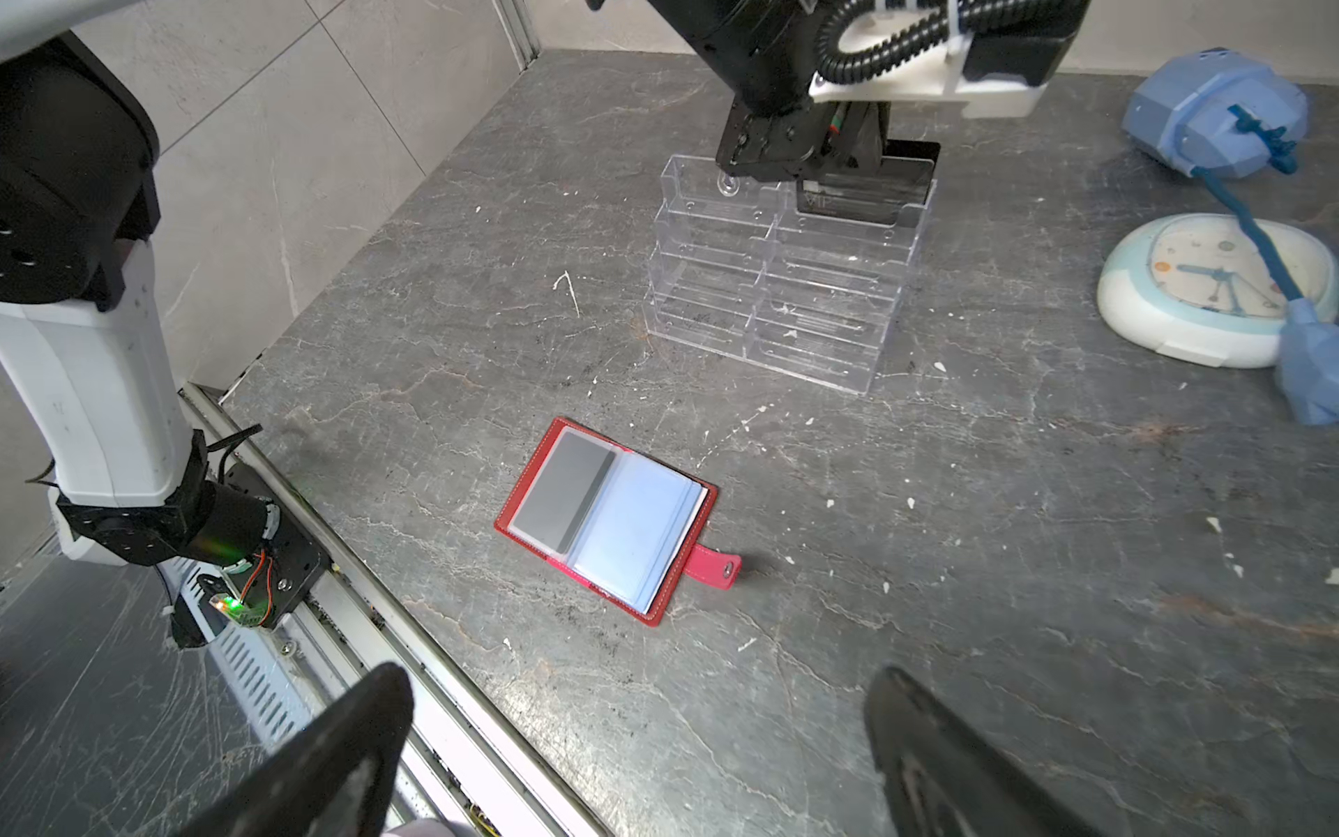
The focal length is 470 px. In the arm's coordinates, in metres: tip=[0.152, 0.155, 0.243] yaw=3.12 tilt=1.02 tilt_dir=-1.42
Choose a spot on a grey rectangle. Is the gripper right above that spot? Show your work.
Grey rectangle: at (569, 492)
Going straight down, the gripper lands at: (737, 702)
Error right in the picture ≈ -0.119 m
Error up in the picture ≈ 0.139 m
Picture right, in the arm's axes = (cos(yaw), sin(yaw)) = (cos(3.12), sin(3.12)) = (-1.000, 0.022)
Picture up, in the arm's axes = (-sin(yaw), cos(yaw)) = (-0.022, -1.000)
Move = error right * picture right + error up * picture up = -0.119 * (-1.000, 0.022) + 0.139 * (-0.022, -1.000) = (0.116, -0.142) m
Goal = tip + move = (0.152, 0.155) + (0.116, -0.142) = (0.268, 0.013) m
Length of the move = sqrt(0.116^2 + (-0.142)^2) = 0.183 m
Lined up (within 0.02 m)? 0.183 >= 0.02, so no
